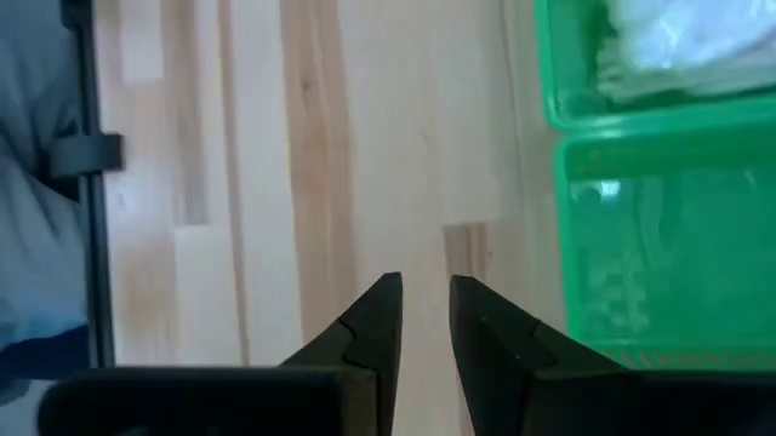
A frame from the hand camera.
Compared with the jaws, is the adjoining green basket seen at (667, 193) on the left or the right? right
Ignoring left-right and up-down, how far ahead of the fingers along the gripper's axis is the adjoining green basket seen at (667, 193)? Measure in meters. 0.092
